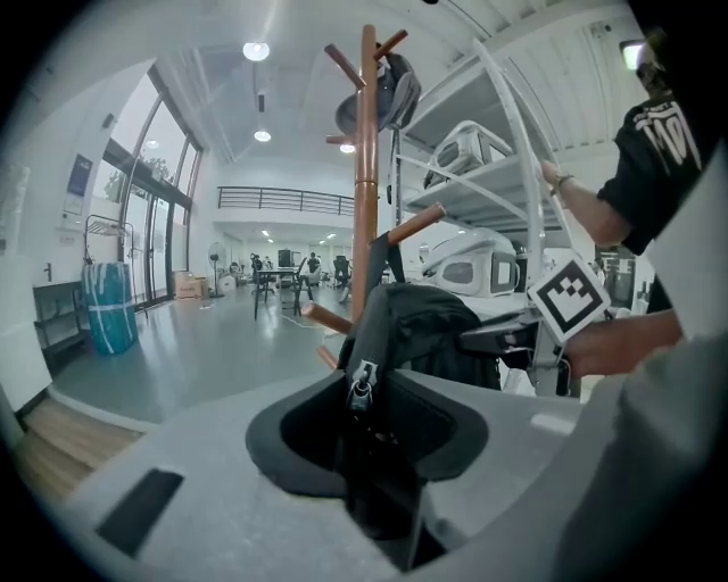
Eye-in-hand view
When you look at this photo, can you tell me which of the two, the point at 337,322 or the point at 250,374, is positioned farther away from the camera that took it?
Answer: point at 250,374
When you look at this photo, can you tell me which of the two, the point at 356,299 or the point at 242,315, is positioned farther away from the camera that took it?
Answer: point at 242,315
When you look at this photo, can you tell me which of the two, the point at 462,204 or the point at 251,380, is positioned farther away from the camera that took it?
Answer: point at 251,380
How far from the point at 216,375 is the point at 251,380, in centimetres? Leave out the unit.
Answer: 37.3
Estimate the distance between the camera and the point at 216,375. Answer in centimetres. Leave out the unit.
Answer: 114.1
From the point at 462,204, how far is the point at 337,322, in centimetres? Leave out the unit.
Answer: 84.4
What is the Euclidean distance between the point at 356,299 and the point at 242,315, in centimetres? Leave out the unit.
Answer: 315.4
